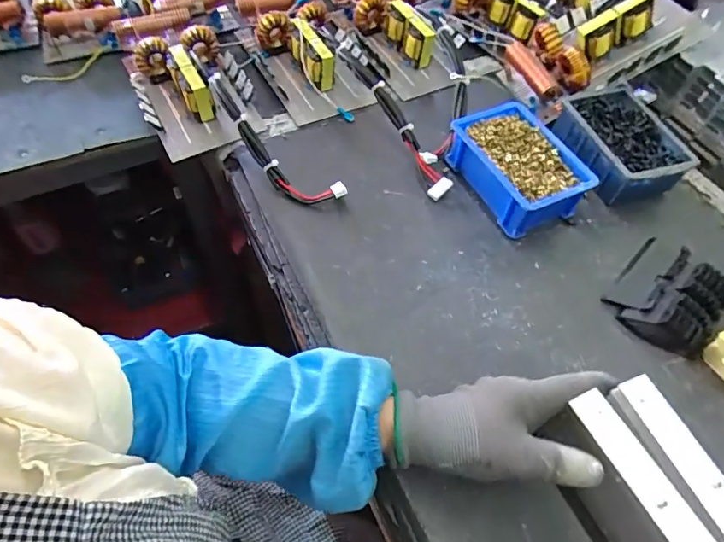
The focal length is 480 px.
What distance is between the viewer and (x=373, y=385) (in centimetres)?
33.6

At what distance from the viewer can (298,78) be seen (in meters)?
0.65

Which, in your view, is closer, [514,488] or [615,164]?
[514,488]

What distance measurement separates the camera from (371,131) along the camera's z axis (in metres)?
0.61

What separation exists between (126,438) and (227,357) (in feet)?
0.32

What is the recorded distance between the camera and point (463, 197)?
0.56 meters

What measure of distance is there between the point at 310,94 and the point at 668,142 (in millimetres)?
441

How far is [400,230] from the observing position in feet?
1.72

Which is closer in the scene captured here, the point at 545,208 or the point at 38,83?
the point at 545,208

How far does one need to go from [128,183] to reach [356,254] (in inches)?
29.98

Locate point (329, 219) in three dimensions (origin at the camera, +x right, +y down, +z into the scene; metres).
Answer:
(-0.037, -0.057, 0.532)

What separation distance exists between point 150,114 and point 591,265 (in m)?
0.54

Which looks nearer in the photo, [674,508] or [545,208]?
[674,508]

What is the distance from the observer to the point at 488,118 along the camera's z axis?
0.56 meters

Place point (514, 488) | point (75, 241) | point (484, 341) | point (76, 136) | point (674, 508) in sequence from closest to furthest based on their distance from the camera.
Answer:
1. point (674, 508)
2. point (514, 488)
3. point (484, 341)
4. point (76, 136)
5. point (75, 241)

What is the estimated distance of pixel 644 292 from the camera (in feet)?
1.62

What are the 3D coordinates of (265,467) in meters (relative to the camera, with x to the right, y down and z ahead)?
(-0.074, 0.150, 0.362)

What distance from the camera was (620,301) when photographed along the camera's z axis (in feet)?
1.61

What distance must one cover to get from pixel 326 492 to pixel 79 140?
51.2 centimetres

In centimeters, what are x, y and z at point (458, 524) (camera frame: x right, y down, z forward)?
(7.4, 19.6, 37.1)

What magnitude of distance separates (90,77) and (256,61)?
0.23 m

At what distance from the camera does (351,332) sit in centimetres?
45.3

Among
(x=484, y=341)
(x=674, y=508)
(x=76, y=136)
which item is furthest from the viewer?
(x=76, y=136)
